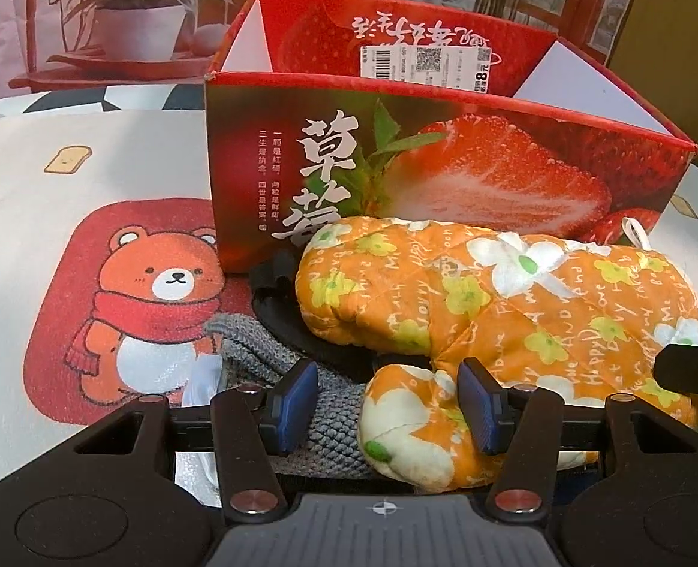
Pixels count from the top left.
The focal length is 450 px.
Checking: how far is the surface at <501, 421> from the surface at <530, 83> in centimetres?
Around 39.8 cm.
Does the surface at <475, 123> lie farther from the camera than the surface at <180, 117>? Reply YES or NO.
NO.
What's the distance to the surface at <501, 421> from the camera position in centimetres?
Around 9.6 cm.
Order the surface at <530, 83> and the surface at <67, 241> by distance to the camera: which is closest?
The surface at <67, 241>.
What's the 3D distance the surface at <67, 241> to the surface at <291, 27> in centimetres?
Around 25.3 cm.
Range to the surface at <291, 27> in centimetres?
Around 34.3 cm.
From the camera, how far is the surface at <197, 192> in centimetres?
Around 31.5 cm.
